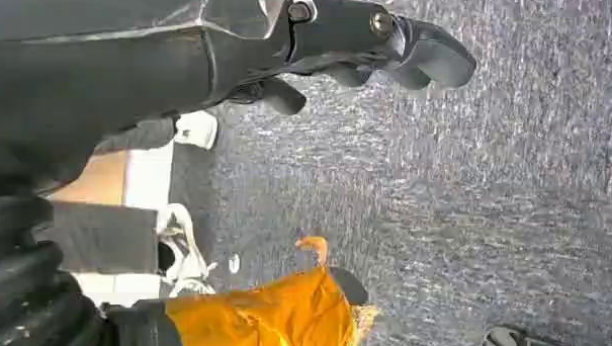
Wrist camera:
Depth-wise, pixel column 450, row 145 or pixel column 554, row 55: which comes first?
pixel column 554, row 55
Estimate the distance between the camera and pixel column 553, row 241. Roughly is fine.
50cm
Please identify which of pixel column 565, row 297 and pixel column 234, row 259 is nearest the camera.
pixel column 565, row 297
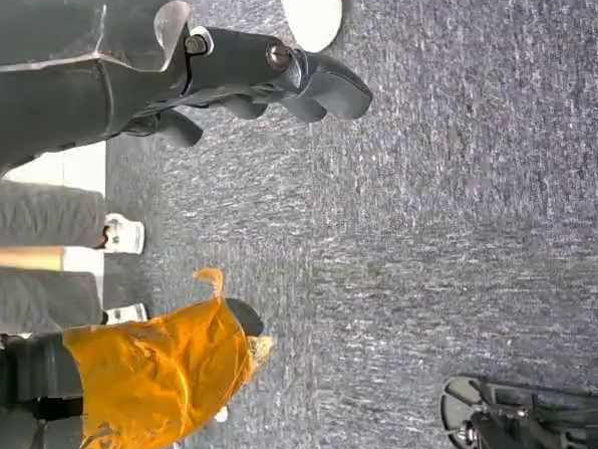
Depth-wise, pixel column 565, row 141 or pixel column 426, row 360: which comes first?
pixel column 565, row 141
Estimate the distance between the camera and pixel column 356, row 302. Roughly is fine.
65cm
Please identify which of pixel column 217, row 438 and pixel column 491, row 400 is nearest the camera.
pixel column 491, row 400
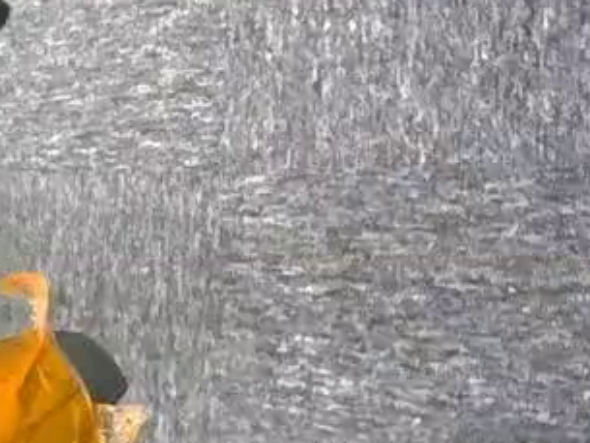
Depth-wise, pixel column 209, row 62 or pixel column 59, row 289: which comes first?
pixel column 209, row 62
Estimate the distance between the camera and pixel column 66, row 161. Roughly is fine.
82cm
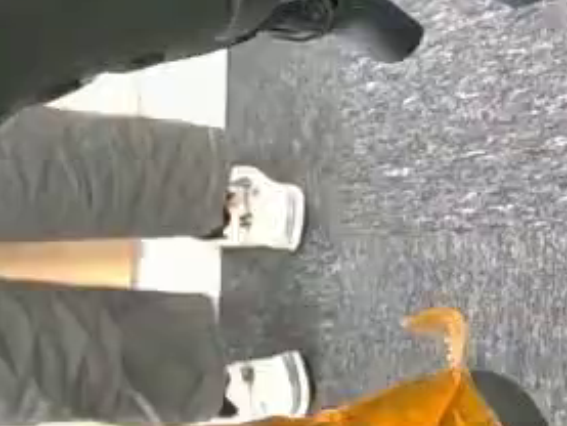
Depth-wise, pixel column 529, row 179 or pixel column 351, row 250: which comes first?
pixel column 529, row 179
Estimate the distance between the camera and pixel column 508, row 158. Roughly is fine.
81cm
